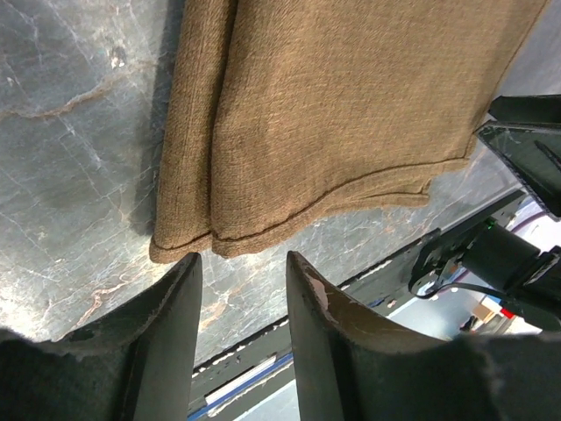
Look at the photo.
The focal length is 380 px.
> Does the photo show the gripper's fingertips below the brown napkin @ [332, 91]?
yes
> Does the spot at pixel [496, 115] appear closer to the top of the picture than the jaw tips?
yes
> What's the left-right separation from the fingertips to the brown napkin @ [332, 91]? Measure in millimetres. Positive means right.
43
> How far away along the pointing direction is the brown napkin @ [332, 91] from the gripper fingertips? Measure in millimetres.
76
